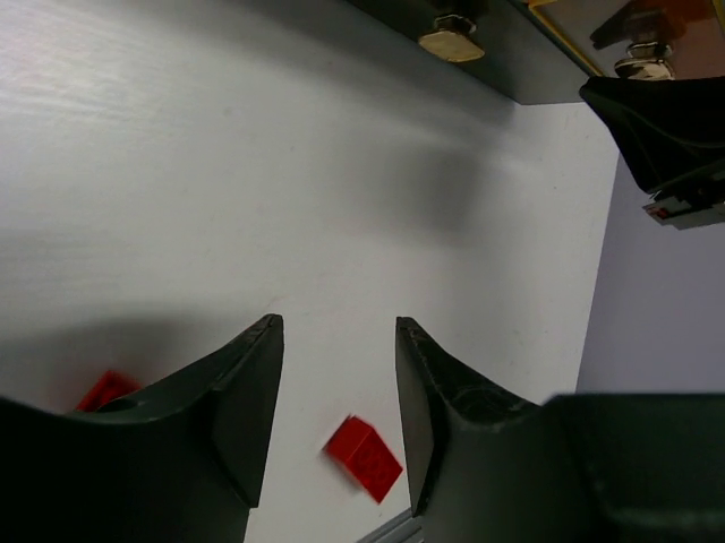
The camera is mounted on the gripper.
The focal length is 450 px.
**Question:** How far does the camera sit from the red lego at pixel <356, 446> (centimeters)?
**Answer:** 29.6 cm.

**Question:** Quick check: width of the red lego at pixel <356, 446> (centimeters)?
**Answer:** 3.1 cm.

